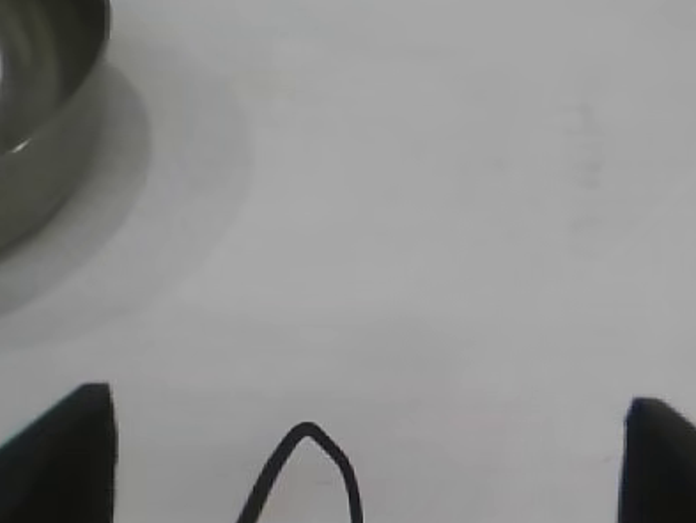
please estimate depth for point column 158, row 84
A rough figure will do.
50 centimeters
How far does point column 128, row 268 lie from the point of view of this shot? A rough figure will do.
42 centimeters
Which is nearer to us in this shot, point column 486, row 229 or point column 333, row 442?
point column 333, row 442
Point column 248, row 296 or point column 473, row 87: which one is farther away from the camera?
point column 473, row 87
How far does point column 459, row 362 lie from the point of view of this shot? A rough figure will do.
38 centimeters
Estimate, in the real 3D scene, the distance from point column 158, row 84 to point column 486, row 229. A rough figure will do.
20 centimeters
